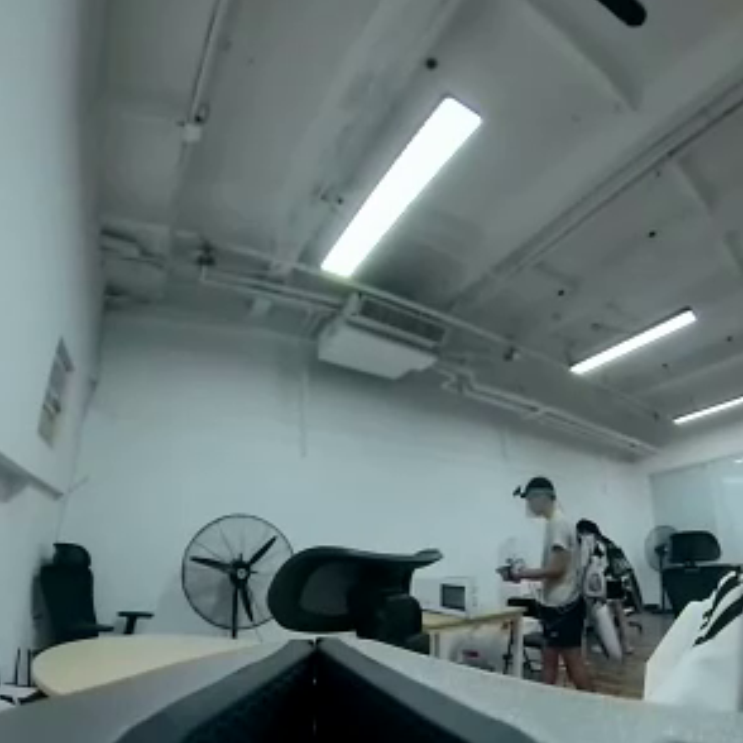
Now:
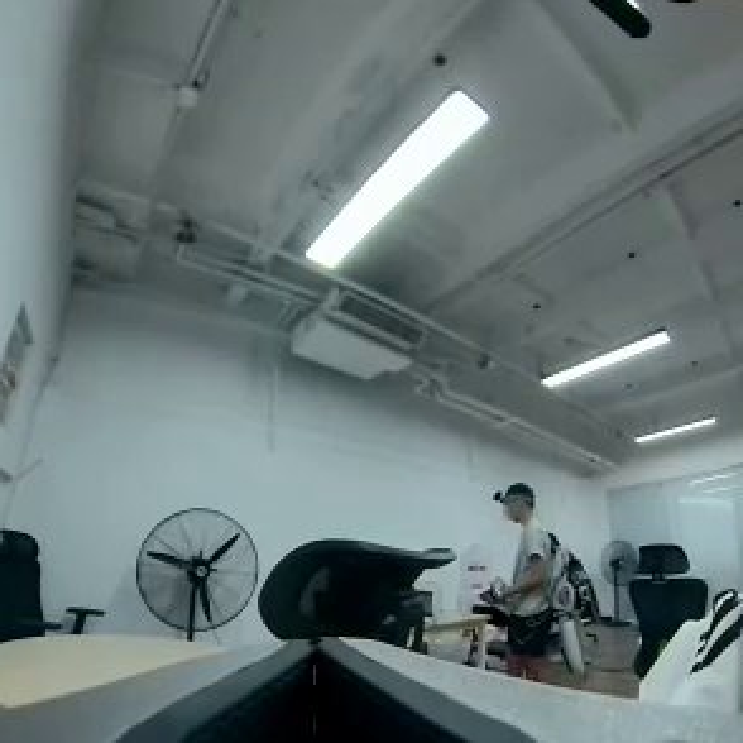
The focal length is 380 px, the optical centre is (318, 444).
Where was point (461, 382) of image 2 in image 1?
[489, 375]
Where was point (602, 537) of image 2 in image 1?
[646, 522]
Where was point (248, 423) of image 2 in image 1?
[281, 429]
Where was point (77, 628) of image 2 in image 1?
[128, 629]
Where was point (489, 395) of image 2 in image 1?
[518, 386]
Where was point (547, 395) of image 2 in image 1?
[577, 382]
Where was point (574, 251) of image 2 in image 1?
[593, 235]
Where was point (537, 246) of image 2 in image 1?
[552, 235]
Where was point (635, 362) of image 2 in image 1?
[665, 343]
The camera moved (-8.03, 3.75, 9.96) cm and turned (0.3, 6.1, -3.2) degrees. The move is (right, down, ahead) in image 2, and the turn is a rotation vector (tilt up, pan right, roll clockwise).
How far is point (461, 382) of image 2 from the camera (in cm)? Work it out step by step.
In image 1: (489, 375)
Lens distortion: too large to triangulate
Estimated depth ≈ 422.1 cm
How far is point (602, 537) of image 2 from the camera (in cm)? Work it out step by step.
In image 1: (646, 522)
Lens distortion: too large to triangulate
Estimated depth ≈ 651.0 cm
